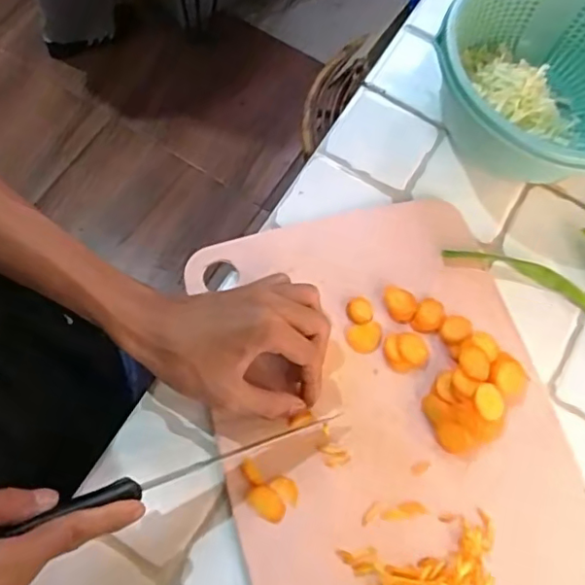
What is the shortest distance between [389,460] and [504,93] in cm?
29.8

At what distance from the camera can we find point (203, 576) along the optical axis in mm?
379

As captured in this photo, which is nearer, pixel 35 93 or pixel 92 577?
pixel 92 577

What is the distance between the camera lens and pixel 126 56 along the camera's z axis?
5.156 feet

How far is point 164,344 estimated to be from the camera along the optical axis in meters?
0.362

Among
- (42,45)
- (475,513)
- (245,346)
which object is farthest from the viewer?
(42,45)

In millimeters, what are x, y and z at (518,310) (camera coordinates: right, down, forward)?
(174, 12, 462)

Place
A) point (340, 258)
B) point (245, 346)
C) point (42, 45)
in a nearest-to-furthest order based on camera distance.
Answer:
1. point (245, 346)
2. point (340, 258)
3. point (42, 45)

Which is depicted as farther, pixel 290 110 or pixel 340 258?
pixel 290 110

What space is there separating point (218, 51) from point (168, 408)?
4.799ft

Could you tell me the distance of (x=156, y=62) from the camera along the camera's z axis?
1.571 m

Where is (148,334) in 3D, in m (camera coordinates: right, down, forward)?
(-0.094, 0.027, 0.362)

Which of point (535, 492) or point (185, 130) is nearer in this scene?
point (535, 492)

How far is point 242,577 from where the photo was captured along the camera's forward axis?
38.3cm

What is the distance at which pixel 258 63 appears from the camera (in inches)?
64.01

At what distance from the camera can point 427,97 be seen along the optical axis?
511mm

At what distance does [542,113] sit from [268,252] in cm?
24.4

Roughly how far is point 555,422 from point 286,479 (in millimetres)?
196

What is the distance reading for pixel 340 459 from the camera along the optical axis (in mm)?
402

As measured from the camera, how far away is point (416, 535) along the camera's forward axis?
39.5 cm

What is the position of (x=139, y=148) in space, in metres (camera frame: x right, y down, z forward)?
(-0.433, -0.408, 1.539)

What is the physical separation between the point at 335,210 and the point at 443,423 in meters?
0.182

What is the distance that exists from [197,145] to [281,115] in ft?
0.849
